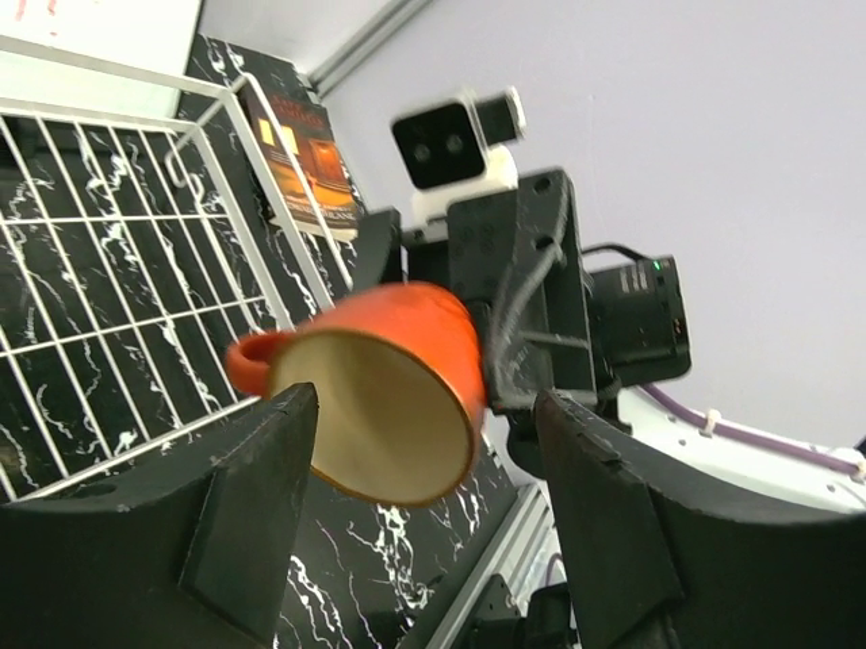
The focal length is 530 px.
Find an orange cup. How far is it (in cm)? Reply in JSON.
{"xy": [389, 358], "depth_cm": 14.2}
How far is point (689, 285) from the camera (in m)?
0.69
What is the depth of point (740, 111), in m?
0.62
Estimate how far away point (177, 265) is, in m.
0.48
